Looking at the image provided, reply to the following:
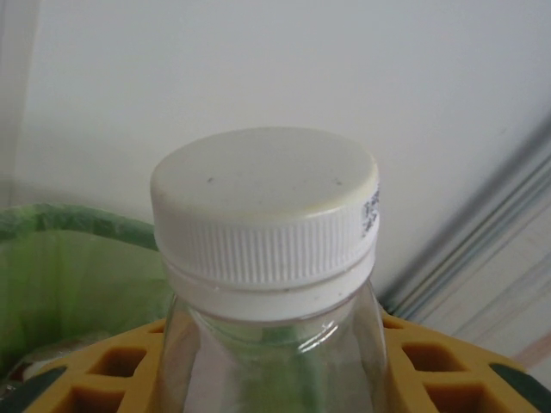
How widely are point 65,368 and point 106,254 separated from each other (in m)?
0.232

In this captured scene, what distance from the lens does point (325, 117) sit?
532mm

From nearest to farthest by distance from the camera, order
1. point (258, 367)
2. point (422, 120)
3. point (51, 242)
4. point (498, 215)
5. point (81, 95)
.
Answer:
point (258, 367), point (51, 242), point (81, 95), point (422, 120), point (498, 215)

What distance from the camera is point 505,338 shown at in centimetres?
74.6

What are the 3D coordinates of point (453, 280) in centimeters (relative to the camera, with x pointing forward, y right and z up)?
(85.6, 46.6, -19.5)

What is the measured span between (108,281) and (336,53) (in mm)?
405

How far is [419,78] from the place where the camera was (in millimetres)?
549

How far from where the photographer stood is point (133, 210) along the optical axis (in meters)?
0.513

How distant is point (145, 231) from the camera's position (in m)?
0.278

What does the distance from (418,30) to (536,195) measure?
510 millimetres

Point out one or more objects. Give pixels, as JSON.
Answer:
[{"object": "smooth clear bottle", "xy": [274, 362]}]

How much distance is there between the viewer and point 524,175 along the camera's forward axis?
0.766 meters

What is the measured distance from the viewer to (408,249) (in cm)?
90.2

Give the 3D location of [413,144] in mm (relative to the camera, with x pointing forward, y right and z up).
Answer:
(647, 274, 115)

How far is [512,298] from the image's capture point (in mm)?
749

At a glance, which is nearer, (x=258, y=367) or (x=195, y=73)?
(x=258, y=367)

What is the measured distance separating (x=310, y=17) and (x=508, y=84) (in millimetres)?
452

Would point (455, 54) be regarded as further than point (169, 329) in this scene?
Yes
